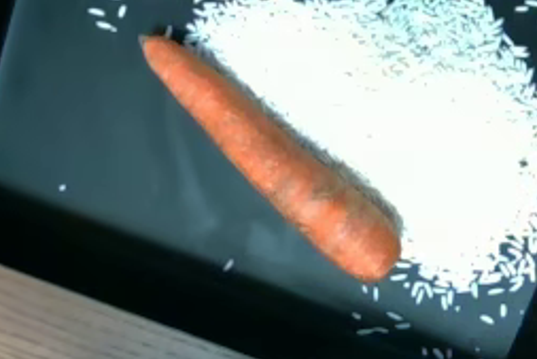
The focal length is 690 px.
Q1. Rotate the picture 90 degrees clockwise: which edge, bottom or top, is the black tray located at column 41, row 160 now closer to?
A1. top

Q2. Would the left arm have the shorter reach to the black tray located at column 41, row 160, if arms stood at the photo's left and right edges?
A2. yes

